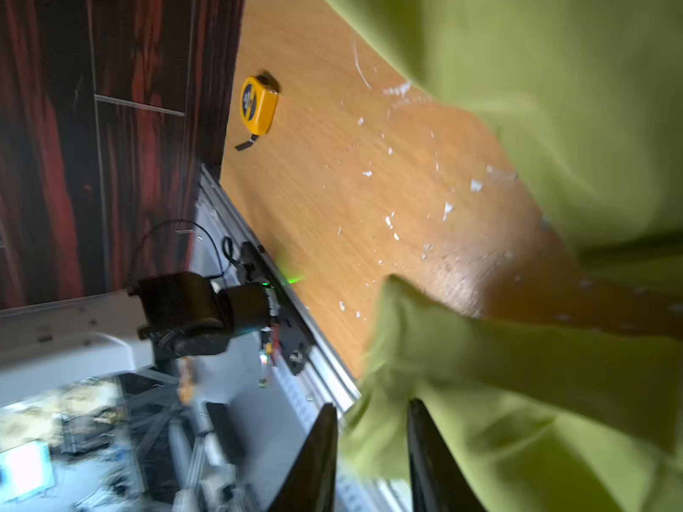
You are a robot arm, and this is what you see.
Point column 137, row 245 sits 61.1 cm from the camera.
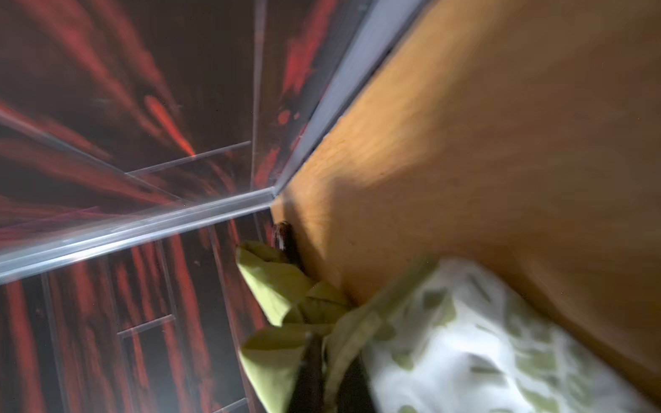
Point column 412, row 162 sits 10.9 cm from the camera.
